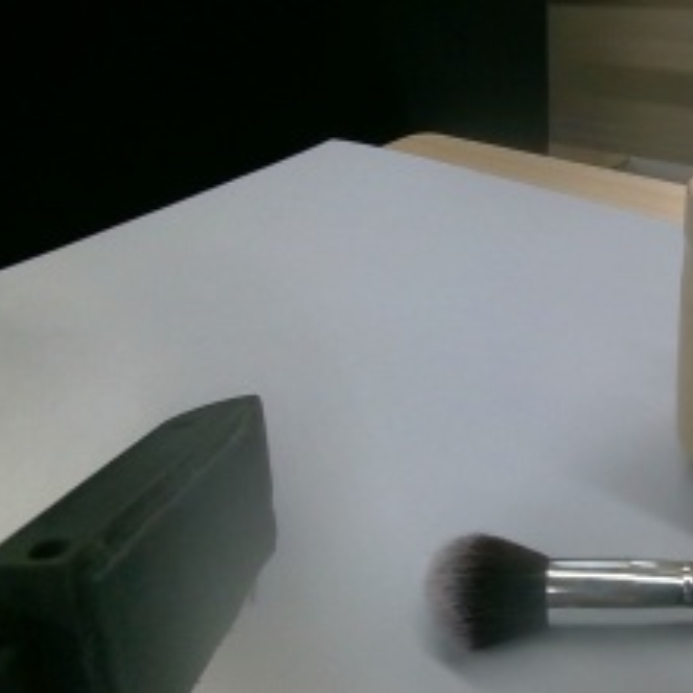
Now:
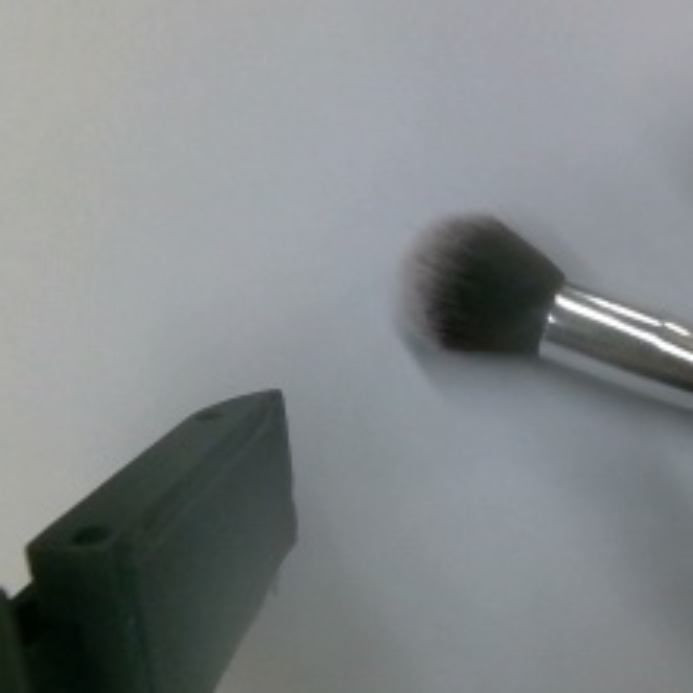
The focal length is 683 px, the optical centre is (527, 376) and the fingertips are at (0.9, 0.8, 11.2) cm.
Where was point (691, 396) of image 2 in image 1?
[672, 609]
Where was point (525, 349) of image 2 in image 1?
[537, 625]
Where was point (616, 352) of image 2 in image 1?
[605, 595]
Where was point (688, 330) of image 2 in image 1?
[649, 562]
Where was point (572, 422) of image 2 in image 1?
[593, 671]
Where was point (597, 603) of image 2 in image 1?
out of view
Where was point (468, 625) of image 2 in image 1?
out of view
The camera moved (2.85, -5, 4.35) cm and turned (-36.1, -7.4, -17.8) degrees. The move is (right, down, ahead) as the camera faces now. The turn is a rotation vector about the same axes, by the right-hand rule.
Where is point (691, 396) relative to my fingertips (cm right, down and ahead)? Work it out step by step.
In image 1: (672, 609)
Lens distortion: small
Corrected for the turn = (672, 609) rotated by (36.1, 7.4, 17.8) degrees = (752, 219)
Shift in y = 219 - 396 = -177 px
Pixels from centre = 219 - 376 = -157 px
Depth = (focal length · move down - pixels from centre · move ahead) / shift = (683 · (-5) - (-157) · 4.35) / (-177) = (-3415 - (-682.95)) / (-177) = -2732.05 / (-177) = 15.4 cm
Right of the camera = (x - centre x) · depth / focal length = (691 - 527) · 15.4 / 683 = 3.7 cm
Down from the camera = (y - centre y) · depth / focal length = (396 - 376) · 15.4 / 683 = 0.5 cm
Offset = (right, down, depth) - fingertips = (3.7, 0.5, 15.4) - (0.9, 0.8, 11.2) = (2.8, -0.3, 4.2) cm
If I closed now, would that point be between the fingertips? no
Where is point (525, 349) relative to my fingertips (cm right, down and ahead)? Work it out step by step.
In image 1: (537, 625)
Lens distortion: small
Corrected for the turn = (537, 625) rotated by (36.1, 7.4, 17.8) degrees = (618, 191)
Shift in y = 191 - 349 = -158 px
Pixels from centre = 191 - 376 = -185 px
Depth = (focal length · move down - pixels from centre · move ahead) / shift = (683 · (-5) - (-185) · 4.35) / (-158) = (-3415 - (-804.75)) / (-158) = -2610.25 / (-158) = 16.5 cm
Right of the camera = (x - centre x) · depth / focal length = (525 - 527) · 16.5 / 683 = 0.0 cm
Down from the camera = (y - centre y) · depth / focal length = (349 - 376) · 16.5 / 683 = -0.7 cm
Offset = (right, down, depth) - fingertips = (0.0, -0.7, 16.5) - (0.9, 0.8, 11.2) = (-0.9, -1.5, 5.3) cm
If I closed now, would that point be between the fingertips? no
